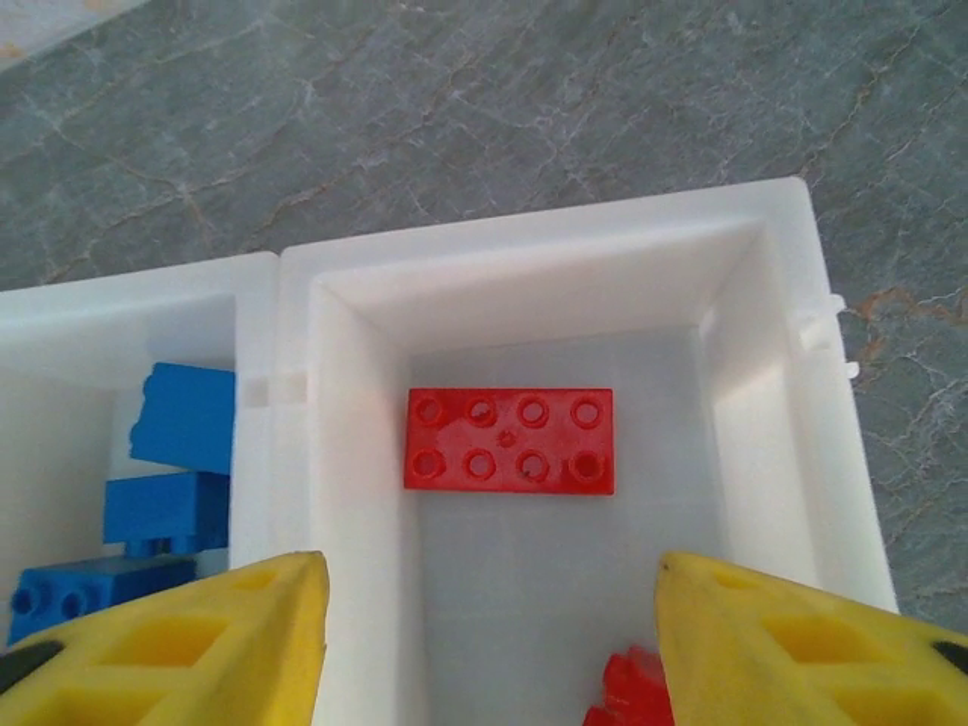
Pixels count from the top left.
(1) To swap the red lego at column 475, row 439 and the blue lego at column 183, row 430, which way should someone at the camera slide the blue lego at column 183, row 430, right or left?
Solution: Right
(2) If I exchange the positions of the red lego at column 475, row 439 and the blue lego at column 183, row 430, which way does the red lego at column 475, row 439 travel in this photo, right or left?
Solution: Left
